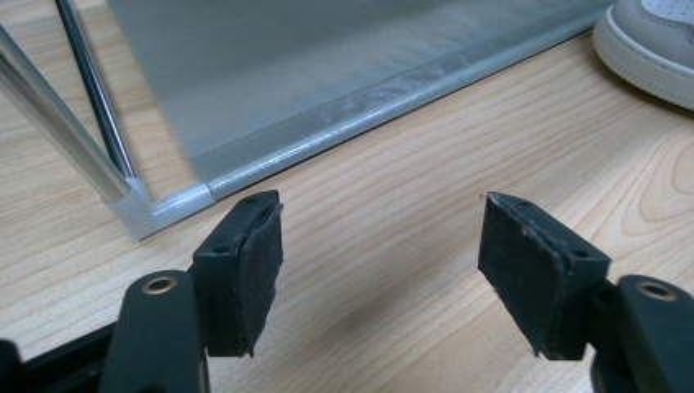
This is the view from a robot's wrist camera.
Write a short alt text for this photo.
Open gripper near a fabric rack and shoe
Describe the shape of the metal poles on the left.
Long, straight and cylindrical
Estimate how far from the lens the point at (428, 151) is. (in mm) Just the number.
184
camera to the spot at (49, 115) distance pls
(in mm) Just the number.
98
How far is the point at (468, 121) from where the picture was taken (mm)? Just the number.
197
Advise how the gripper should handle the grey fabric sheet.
Pinch its edge gently, without tugging
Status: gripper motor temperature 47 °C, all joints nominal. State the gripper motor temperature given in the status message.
47 °C
